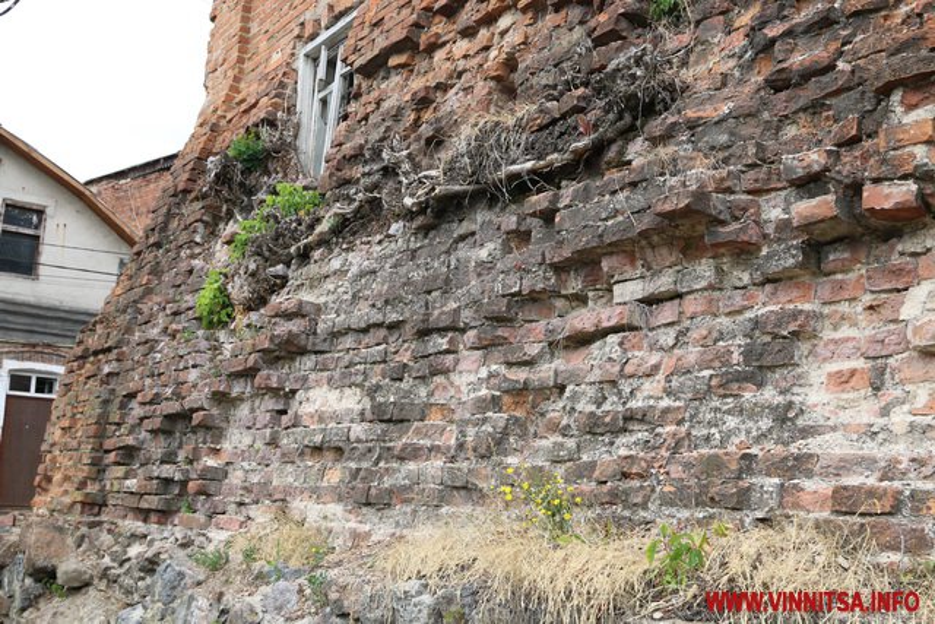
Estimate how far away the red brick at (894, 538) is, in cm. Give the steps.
Opposite edges: (863, 526), (934, 535)
Physical size ≈ 21.8 cm
Size in the image = sqrt((934 - 863)^2 + (535 - 526)^2) = 72 px
Focal length ≈ 950 px
Distance from the camera = focal length * physical size / size in the image = 950 * 21.8 / 72 = 287.6 cm
